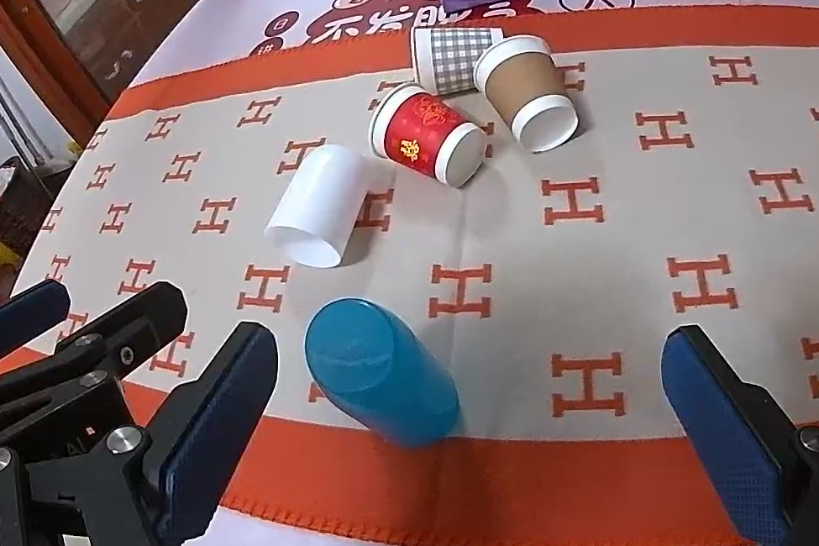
Taking error as where the robot ended minus where it should be, in image x increasing rightward: if it should be at the blue cup near (364, 359) but ended at the brown paper cup near (519, 75), is the error positive or negative? Answer: Positive.
If columns are counted from the image's right edge, is the blue cup near (364, 359)'s column number minus the brown paper cup near (519, 75)'s positive or negative? Answer: Positive.
Suppose the image is mirrored top-to-bottom; is the blue cup near (364, 359) then positioned higher in it than the red paper cup near (416, 132)? Answer: Yes.
Turn the image upside down: which of the red paper cup near (416, 132) or the blue cup near (364, 359) would now appear higher? Answer: The blue cup.
